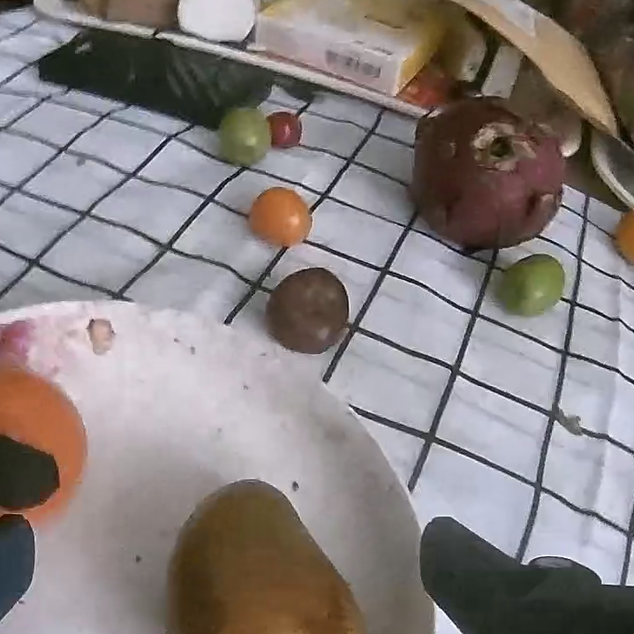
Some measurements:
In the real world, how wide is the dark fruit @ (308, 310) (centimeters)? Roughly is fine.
3 centimeters
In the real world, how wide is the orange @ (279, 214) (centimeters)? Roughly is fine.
3 centimeters
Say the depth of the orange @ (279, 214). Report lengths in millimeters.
293 millimeters
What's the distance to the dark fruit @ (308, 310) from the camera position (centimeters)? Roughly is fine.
26 centimeters
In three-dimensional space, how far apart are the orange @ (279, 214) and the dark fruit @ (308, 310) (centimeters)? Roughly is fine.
6 centimeters
